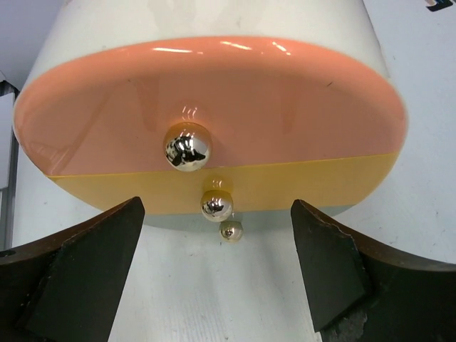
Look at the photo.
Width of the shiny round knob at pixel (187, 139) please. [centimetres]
2.1
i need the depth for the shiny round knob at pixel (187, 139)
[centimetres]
12.4
